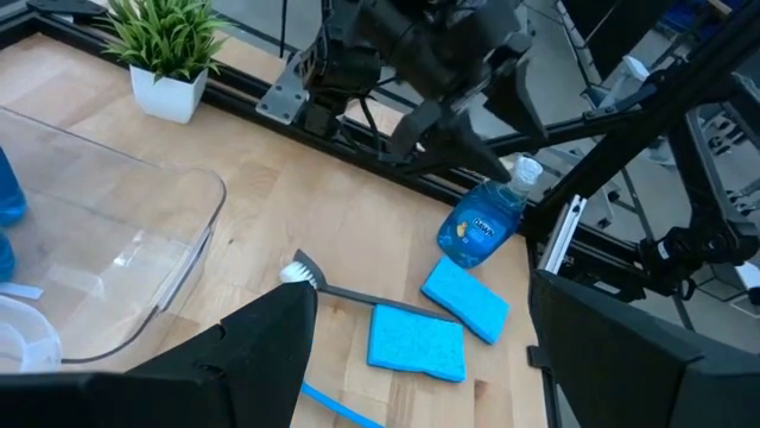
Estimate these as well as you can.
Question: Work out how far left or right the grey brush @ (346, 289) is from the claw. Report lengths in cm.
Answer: Around 5.0cm left.

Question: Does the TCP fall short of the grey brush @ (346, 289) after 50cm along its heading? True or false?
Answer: False

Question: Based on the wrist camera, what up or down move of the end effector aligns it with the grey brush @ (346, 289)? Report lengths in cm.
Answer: It's 15.0cm down.

